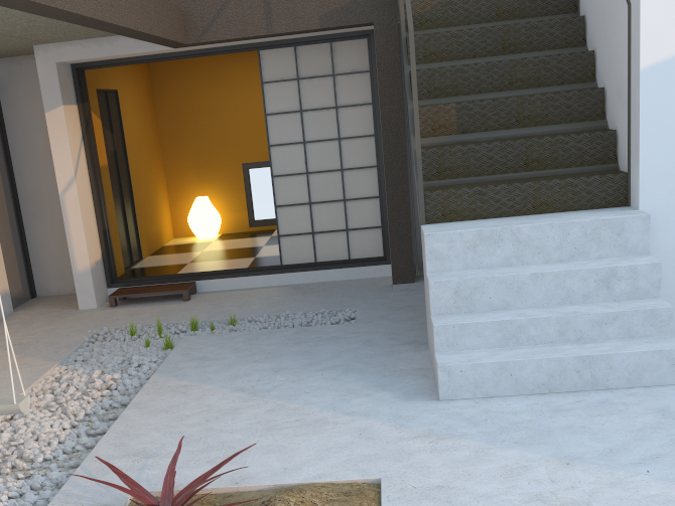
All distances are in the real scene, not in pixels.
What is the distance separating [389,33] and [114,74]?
10.8 ft

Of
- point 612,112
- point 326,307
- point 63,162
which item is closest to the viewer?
point 612,112

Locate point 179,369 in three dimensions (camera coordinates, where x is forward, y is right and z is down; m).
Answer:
(5.27, -0.95, 0.70)

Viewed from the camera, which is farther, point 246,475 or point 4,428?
point 4,428

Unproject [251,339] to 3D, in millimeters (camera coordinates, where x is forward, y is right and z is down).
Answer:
(5836, -569, 571)

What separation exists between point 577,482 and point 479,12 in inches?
147

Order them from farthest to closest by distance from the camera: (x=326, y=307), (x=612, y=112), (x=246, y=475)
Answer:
(x=326, y=307)
(x=612, y=112)
(x=246, y=475)

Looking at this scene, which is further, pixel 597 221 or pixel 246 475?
pixel 597 221

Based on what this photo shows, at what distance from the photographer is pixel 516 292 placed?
15.1ft

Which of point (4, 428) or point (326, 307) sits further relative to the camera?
point (326, 307)

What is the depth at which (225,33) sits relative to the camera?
22.6ft

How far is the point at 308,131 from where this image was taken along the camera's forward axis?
7.77 m

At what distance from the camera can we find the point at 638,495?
313 cm

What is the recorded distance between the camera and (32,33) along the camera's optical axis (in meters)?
6.42

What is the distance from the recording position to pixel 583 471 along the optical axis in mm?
3369

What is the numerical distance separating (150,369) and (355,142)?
10.1 ft

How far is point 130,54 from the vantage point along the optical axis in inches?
291

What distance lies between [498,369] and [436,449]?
0.72 meters

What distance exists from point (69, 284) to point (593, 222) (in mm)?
5397

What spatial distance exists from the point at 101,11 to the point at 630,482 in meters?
3.50

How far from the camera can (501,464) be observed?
3496 millimetres

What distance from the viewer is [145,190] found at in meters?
9.64

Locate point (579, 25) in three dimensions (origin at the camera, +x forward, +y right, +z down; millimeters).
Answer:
(5874, 1512, -1408)
